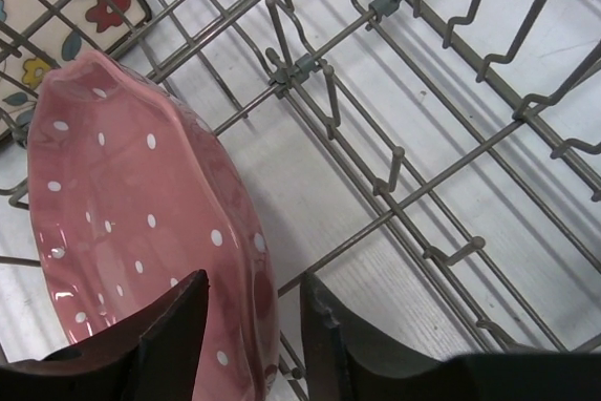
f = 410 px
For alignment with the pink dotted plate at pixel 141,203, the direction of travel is left.
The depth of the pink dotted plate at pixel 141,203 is 0.18 m.
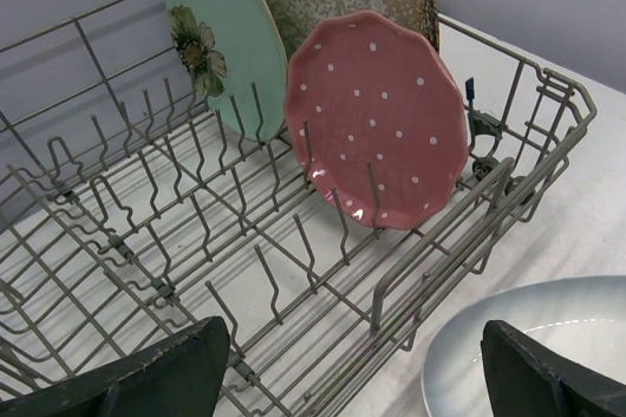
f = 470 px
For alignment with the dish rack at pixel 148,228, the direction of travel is left.
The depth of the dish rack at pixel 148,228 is 0.47 m.
